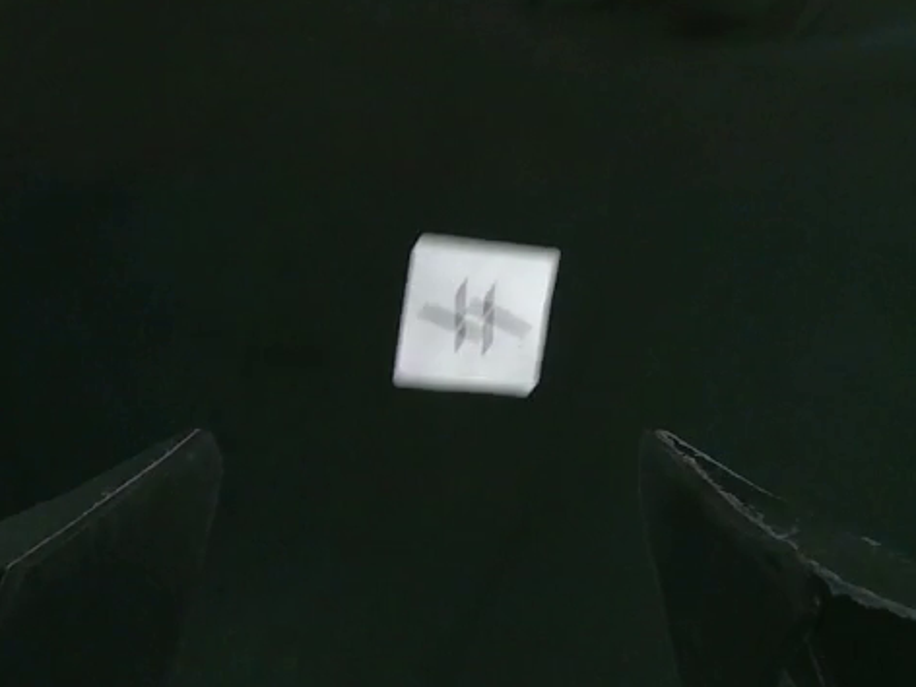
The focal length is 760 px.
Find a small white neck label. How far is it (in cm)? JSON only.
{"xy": [478, 295], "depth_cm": 26.5}
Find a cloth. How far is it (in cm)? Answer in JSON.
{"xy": [231, 72], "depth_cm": 23.7}
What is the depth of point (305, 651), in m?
0.261
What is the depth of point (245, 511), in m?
0.252
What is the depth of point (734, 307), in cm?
28.8
